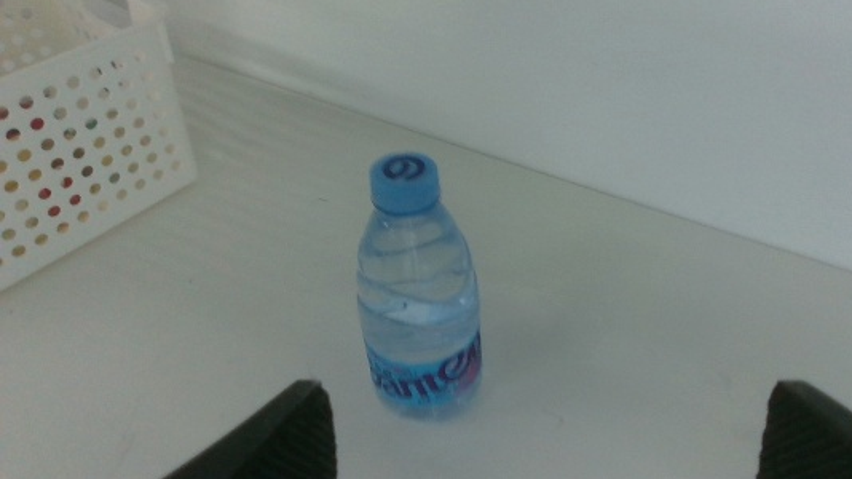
A straight line from the white perforated plastic basket seen at (98, 158) to the bottle seen at (417, 273) would be 299 mm long.
To fit around the bottle seen at (417, 273), the fingers should spread 57 mm.
Of the white perforated plastic basket seen at (98, 158) and the bottle seen at (417, 273), the shallower in depth is the bottle.
